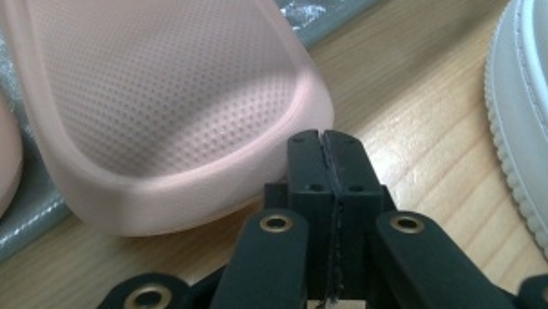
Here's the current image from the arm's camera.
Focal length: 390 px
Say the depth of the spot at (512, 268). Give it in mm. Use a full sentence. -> Along the camera's viewing axis, the spot at (512, 268) is 120 mm out.
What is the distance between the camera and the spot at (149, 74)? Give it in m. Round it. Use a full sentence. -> Looking through the camera, the spot at (149, 74) is about 0.11 m away.
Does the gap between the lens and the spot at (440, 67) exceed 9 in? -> No.
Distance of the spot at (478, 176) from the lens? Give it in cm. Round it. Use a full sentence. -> Along the camera's viewing axis, the spot at (478, 176) is 14 cm out.
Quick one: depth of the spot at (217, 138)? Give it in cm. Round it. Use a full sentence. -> The spot at (217, 138) is at a depth of 10 cm.
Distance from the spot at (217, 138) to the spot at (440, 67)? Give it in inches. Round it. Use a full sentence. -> The vector from the spot at (440, 67) to the spot at (217, 138) has a length of 4 in.
